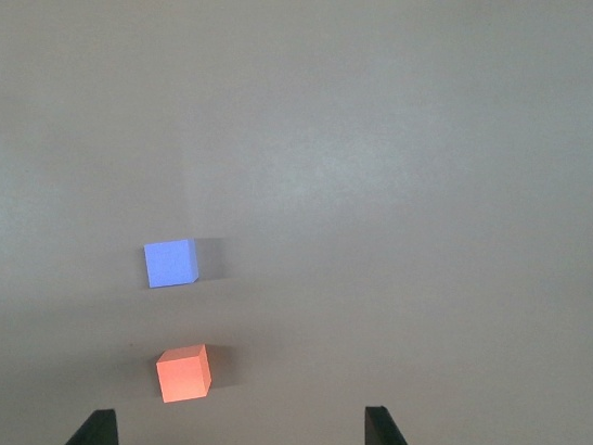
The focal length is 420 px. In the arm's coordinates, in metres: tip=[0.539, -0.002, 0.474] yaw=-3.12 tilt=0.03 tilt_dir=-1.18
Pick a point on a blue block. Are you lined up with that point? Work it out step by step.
Blue block: pixel (171, 261)
Spot straight below the gripper: (262, 273)
Offset right in the image ≈ -0.122 m
Offset up in the image ≈ 0.026 m
Image right, in the arm's axes = (cos(yaw), sin(yaw)) = (cos(-3.12), sin(-3.12)) = (-1.000, -0.022)
Image up, in the arm's axes = (-sin(yaw), cos(yaw)) = (0.022, -1.000)
Move = offset right × image right + offset up × image up = -0.122 × (-1.000, -0.022) + 0.026 × (0.022, -1.000) = (0.123, -0.023) m
Goal = tip + move = (0.539, -0.002) + (0.123, -0.023) = (0.662, -0.025) m
Distance to move = √(0.123² + (-0.023)²) = 0.125 m
Lined up (within 0.02 m)? 0.125 ≥ 0.02, so no
